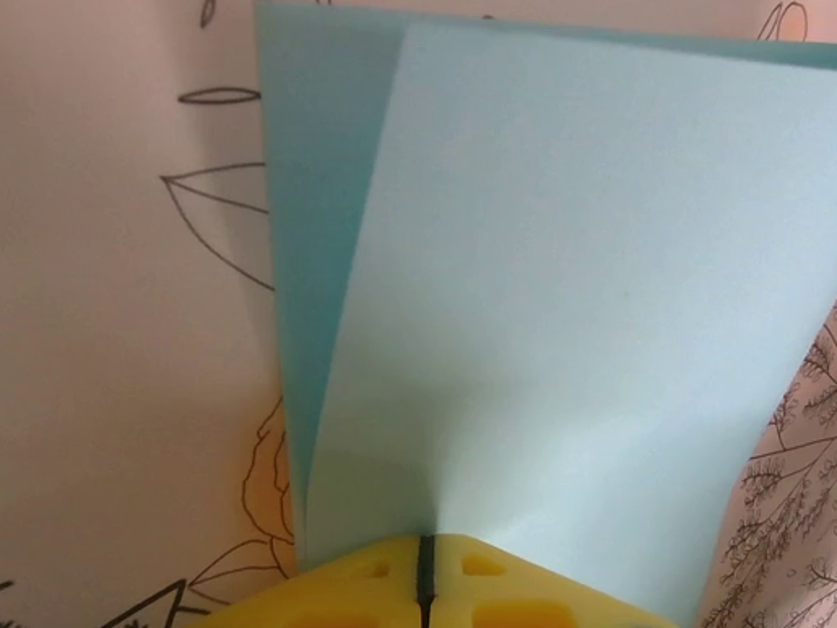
Question: Is the fingertip distance to the paper @ (585, 204) shorter than 90 mm?
(1) No (2) Yes
Answer: 2

